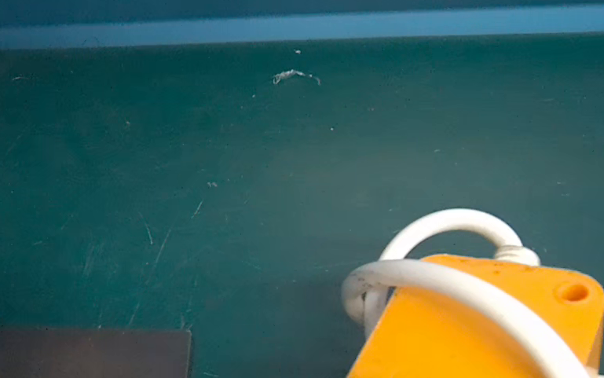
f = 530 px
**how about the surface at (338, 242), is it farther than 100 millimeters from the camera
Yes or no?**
yes

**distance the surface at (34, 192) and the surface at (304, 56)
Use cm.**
Somewhere around 20 centimeters.

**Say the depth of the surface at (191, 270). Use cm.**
Its depth is about 23 centimeters.

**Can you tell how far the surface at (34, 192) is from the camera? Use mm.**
Looks like 259 millimeters.

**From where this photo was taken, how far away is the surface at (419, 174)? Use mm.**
Depth: 282 millimeters.

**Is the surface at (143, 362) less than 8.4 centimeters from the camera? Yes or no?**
no

